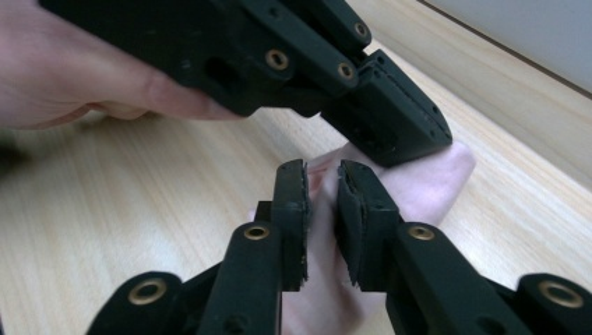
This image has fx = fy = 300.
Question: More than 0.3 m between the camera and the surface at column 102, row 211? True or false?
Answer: False.

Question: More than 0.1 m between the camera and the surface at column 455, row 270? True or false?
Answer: False.

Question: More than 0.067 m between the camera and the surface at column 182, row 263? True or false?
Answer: True.

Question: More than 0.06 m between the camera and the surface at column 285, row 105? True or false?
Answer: True.

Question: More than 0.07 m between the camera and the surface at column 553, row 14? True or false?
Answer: True.

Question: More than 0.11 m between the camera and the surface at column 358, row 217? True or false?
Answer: False.

